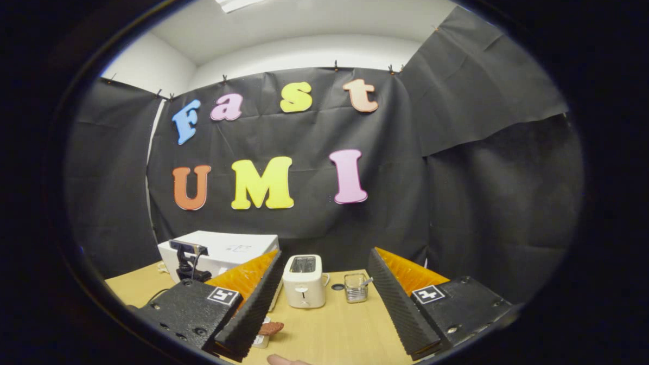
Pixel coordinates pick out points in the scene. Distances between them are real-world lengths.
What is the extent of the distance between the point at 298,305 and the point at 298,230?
1.553 feet

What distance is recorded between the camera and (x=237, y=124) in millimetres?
913

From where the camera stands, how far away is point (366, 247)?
0.857 metres

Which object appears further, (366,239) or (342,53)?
(342,53)

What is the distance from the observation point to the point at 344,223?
871 mm

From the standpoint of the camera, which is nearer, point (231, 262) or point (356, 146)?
point (231, 262)

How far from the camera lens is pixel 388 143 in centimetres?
90.2

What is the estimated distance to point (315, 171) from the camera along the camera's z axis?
0.903 m

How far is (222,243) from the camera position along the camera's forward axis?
547 mm

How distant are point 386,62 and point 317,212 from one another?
4.481 feet

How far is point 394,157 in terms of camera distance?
0.891 m

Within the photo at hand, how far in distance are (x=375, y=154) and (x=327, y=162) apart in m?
0.262

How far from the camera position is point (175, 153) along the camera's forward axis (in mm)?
848

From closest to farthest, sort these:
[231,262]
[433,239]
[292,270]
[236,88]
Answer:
1. [231,262]
2. [292,270]
3. [433,239]
4. [236,88]

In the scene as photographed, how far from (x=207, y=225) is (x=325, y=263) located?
0.733 meters

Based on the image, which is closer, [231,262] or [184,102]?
[231,262]

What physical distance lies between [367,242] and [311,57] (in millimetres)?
1514

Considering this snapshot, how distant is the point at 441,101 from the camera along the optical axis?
2.048 ft

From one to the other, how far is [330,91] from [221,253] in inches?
42.81

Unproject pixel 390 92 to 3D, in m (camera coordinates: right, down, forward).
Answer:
(0.421, -0.644, 0.908)

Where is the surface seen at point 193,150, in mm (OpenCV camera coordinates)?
(-829, -235, 865)

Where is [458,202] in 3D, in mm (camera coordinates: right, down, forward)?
(614, 102, 619)

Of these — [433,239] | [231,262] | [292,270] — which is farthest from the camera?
[433,239]
